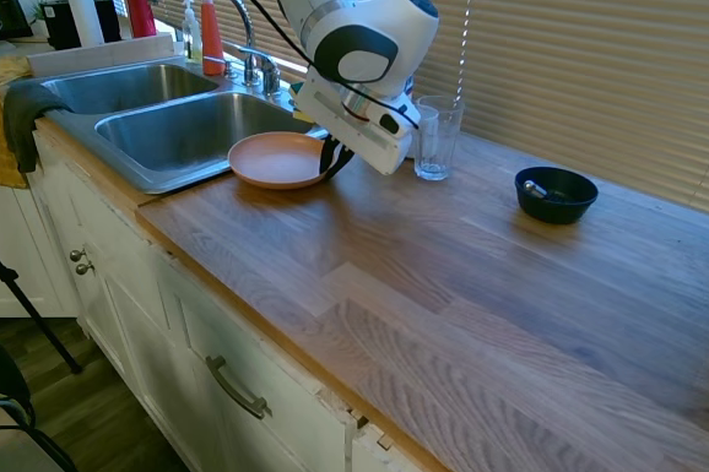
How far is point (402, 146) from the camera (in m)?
0.711
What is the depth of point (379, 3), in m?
0.586
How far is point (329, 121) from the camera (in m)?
0.763
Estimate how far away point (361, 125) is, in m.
0.739
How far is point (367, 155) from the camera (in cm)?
75.7
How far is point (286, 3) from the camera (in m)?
0.626
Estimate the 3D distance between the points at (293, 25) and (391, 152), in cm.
22.9
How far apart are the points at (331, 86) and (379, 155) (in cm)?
12.6
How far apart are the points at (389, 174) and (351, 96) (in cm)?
13.8
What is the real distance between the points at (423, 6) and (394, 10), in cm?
3.7
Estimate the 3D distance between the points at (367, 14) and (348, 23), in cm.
3.0
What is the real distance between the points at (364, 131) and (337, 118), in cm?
4.8
